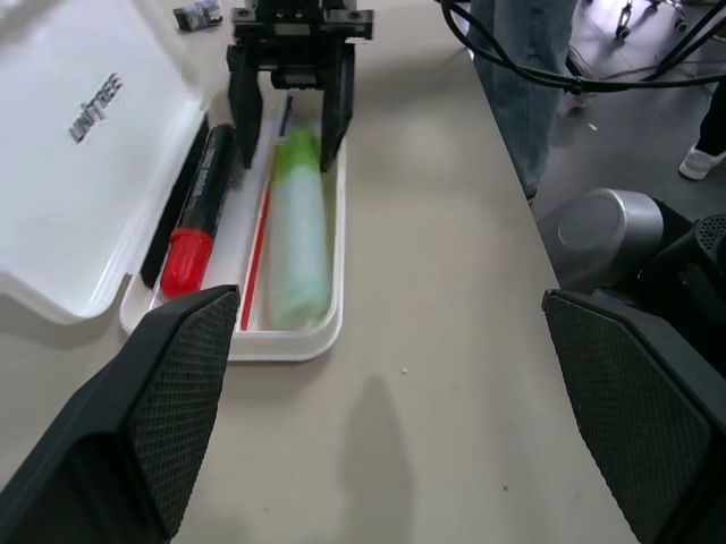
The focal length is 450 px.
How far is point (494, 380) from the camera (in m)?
0.17
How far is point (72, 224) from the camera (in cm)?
17.4
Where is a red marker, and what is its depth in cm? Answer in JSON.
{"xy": [197, 197], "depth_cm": 21.7}
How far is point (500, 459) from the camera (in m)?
0.14
